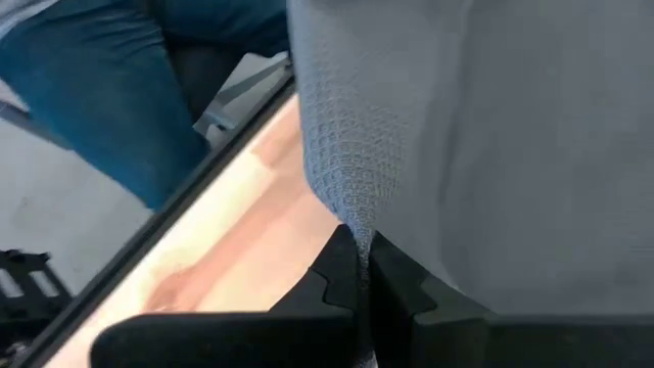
> Of pixel 118,237 and pixel 288,210, which is a longer way from the camera?
A) pixel 118,237
B) pixel 288,210
A)
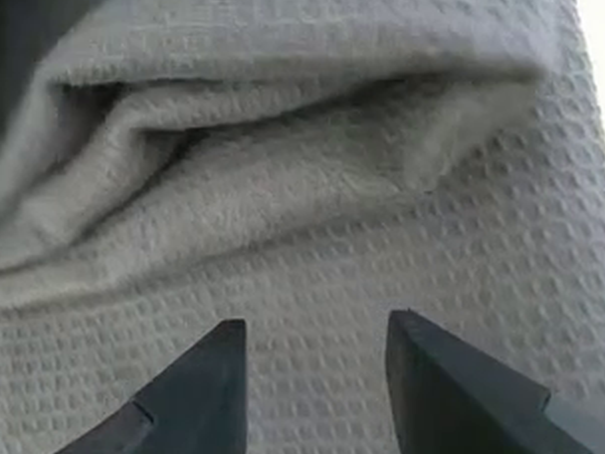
> Of pixel 305,333 and pixel 196,353, which is a longer way from the camera?
A) pixel 196,353
B) pixel 305,333
B)
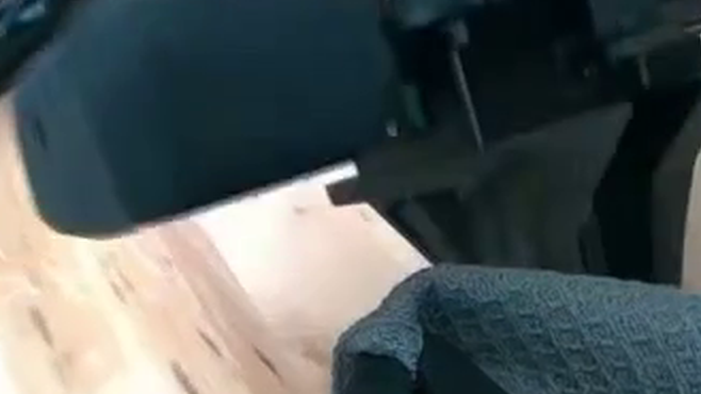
> Of pixel 173,84 and pixel 442,137, which is a longer way from the camera?
A) pixel 173,84
B) pixel 442,137
B)
